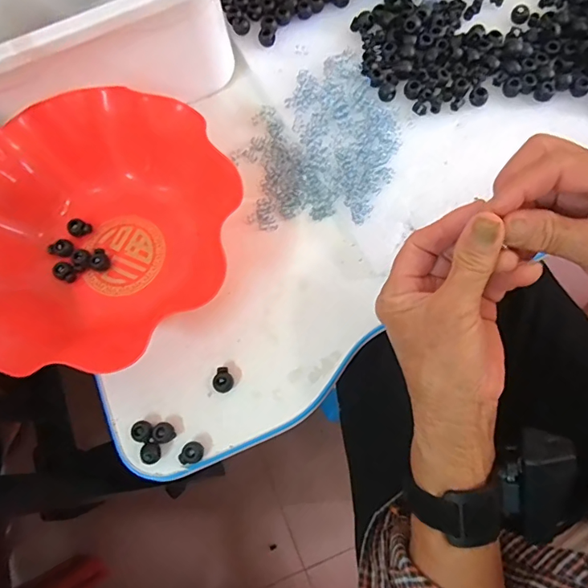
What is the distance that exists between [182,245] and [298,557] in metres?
0.748

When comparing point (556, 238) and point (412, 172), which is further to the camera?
point (412, 172)

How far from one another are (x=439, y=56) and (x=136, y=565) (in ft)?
3.358

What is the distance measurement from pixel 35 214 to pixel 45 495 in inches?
10.60

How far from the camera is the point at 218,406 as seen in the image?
0.359 metres

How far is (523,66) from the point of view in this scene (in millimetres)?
397

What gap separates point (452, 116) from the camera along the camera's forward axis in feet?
1.315

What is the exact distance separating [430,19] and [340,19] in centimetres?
8.6

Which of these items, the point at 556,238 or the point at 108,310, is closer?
the point at 556,238

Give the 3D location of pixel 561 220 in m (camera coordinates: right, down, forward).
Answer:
(0.150, -0.041, 0.249)

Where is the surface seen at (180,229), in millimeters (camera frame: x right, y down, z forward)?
(-97, -55, 408)

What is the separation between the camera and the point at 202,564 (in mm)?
926

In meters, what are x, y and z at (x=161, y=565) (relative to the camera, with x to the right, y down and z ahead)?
(-0.269, 0.553, 0.933)

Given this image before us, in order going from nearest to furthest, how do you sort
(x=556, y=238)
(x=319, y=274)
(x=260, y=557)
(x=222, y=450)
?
(x=556, y=238) → (x=222, y=450) → (x=319, y=274) → (x=260, y=557)

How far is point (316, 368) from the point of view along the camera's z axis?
0.358 metres

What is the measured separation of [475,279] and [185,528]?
934 mm

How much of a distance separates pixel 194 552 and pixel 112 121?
2.853 ft

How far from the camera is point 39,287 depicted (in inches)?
15.47

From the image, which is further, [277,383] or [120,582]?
[120,582]

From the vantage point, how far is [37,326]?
374 mm

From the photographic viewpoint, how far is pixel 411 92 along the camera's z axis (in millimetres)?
408

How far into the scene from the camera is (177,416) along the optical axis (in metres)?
0.361

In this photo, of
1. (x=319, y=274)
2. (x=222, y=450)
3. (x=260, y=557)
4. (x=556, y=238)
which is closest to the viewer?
(x=556, y=238)
